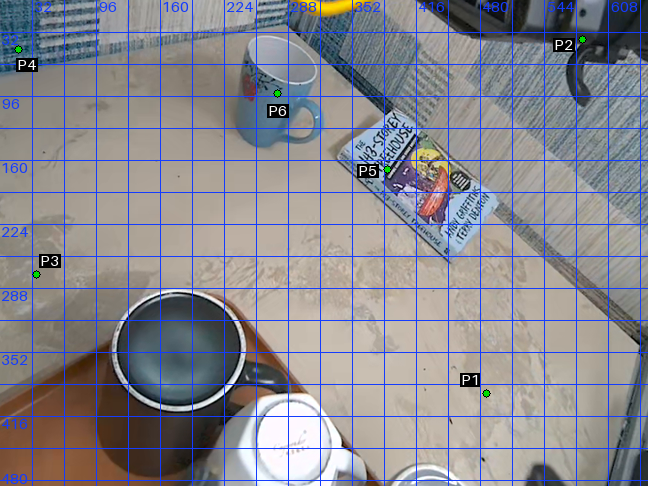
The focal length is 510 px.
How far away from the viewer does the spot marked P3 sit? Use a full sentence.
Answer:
From the viewpoint of this photo, the spot marked P3 is 0.442 m away.
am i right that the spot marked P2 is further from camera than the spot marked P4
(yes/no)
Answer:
no
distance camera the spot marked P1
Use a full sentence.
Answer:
The spot marked P1 is at a depth of 0.528 m.
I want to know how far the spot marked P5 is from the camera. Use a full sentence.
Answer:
In this image, the depth of the spot marked P5 is roughly 0.659 m.
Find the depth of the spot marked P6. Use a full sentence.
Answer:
The depth at the spot marked P6 is 0.555 m.
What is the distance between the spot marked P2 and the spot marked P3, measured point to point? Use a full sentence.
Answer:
The actual distance between the spot marked P2 and the spot marked P3 is close to 0.427 m.
